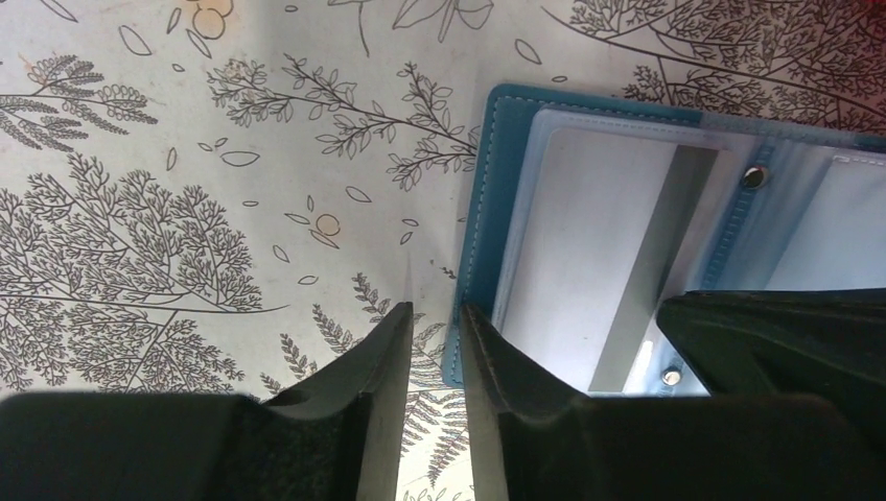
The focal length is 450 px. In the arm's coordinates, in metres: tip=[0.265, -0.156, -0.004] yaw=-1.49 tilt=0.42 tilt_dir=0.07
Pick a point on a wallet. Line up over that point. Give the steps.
Wallet: at (647, 200)
Spot straight below the gripper: (439, 306)
Error right in the image ≈ 0.060 m
Error up in the image ≈ 0.040 m
Image right, in the arm's axes = (cos(yaw), sin(yaw)) = (cos(-1.49), sin(-1.49)) = (0.081, -0.997)
Image up, in the arm's axes = (-sin(yaw), cos(yaw)) = (0.997, 0.081)
Move = error right × image right + error up × image up = 0.060 × (0.081, -0.997) + 0.040 × (0.997, 0.081) = (0.045, -0.057) m
Target = tip + move = (0.265, -0.156) + (0.045, -0.057) = (0.310, -0.213) m
Distance to move = √(0.045² + (-0.057)²) = 0.073 m
Lined up before moving (within 0.02 m)? 0.073 ≥ 0.02, so no
